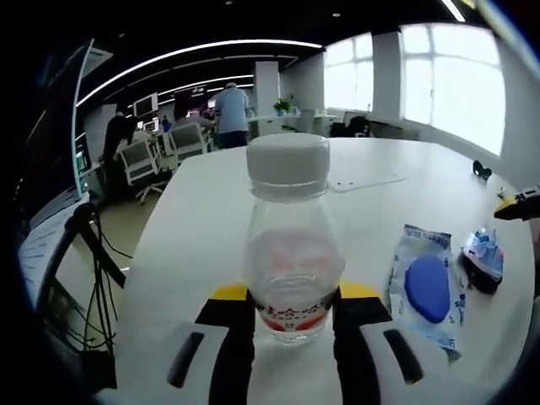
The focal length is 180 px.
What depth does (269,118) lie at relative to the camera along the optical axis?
277.6 cm

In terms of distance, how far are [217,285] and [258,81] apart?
5886 millimetres

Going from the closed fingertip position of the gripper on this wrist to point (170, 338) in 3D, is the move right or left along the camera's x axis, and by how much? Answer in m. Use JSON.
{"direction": "left", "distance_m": 0.044}

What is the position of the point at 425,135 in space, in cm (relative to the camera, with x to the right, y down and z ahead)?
(198.1, -103.7, 182.6)

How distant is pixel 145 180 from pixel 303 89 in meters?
4.846

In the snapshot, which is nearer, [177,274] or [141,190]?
[177,274]

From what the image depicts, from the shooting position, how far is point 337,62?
3.025 metres

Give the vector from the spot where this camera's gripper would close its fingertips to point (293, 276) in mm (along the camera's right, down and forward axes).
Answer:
(5, -21, -50)

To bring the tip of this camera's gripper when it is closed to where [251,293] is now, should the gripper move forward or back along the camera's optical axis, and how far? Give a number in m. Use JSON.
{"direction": "back", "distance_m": 0.038}

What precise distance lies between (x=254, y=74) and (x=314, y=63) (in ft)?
6.280

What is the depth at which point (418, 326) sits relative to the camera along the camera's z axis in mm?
123

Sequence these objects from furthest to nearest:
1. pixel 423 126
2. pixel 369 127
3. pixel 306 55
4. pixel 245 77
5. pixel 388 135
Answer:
pixel 245 77
pixel 306 55
pixel 369 127
pixel 388 135
pixel 423 126

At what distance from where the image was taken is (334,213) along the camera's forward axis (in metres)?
0.332

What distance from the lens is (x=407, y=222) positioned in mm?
294

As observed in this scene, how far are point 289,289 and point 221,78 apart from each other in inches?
254.05

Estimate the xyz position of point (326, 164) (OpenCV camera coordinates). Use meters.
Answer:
(0.015, -0.017, 0.067)

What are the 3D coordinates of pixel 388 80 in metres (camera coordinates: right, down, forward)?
(1.691, -2.122, 2.049)

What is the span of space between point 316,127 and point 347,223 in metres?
3.144

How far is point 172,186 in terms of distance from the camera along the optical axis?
48.4cm

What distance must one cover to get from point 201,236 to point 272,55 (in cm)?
556.7

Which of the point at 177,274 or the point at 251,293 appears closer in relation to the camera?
the point at 251,293

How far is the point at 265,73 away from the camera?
438.5cm

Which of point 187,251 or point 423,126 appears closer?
point 187,251

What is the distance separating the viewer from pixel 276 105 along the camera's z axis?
3212 millimetres

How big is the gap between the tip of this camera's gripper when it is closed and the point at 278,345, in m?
0.088

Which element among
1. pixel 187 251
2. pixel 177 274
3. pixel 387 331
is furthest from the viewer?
pixel 187 251

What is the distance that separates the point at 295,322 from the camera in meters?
0.087
